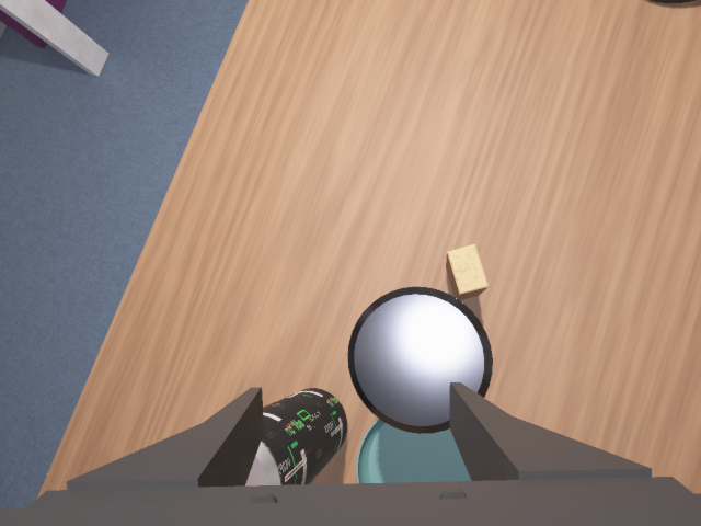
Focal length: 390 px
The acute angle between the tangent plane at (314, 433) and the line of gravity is 0°.
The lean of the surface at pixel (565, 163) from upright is 90°.
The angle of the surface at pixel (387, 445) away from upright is 90°.
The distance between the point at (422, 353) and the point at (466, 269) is 7.8 cm.
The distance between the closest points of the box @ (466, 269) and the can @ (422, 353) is 0.8 cm.
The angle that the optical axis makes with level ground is 74°.
